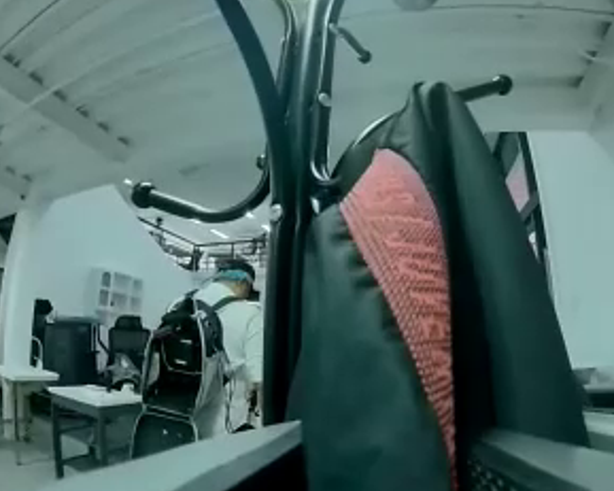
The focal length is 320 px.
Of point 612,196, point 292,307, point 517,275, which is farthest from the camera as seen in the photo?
point 612,196

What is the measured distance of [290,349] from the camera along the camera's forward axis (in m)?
0.189

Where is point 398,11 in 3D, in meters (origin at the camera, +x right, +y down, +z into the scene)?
(0.427, -1.264, 1.474)

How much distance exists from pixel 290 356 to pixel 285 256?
63mm

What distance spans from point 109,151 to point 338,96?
2.058 m

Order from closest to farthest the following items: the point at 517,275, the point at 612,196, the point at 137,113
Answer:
the point at 517,275 → the point at 612,196 → the point at 137,113

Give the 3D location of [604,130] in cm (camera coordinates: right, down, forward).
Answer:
(186.6, -80.4, 147.0)

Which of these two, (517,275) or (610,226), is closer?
(517,275)

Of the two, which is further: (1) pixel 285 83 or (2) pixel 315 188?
(1) pixel 285 83

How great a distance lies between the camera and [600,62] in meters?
1.315

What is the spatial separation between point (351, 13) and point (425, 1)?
2.002ft

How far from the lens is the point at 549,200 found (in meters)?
2.450

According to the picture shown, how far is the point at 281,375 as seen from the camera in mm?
187

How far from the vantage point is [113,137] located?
9.017 ft

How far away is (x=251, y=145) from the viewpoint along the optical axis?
2.648 m

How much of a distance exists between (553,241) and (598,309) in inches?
36.31

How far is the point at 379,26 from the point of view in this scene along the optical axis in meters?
1.594

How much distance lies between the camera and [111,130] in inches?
104.77

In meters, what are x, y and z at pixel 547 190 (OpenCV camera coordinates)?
(2.222, -0.568, 2.471)

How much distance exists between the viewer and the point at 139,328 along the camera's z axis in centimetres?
367.1

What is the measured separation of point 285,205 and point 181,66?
2261 mm

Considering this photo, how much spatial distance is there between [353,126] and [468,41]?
0.956m
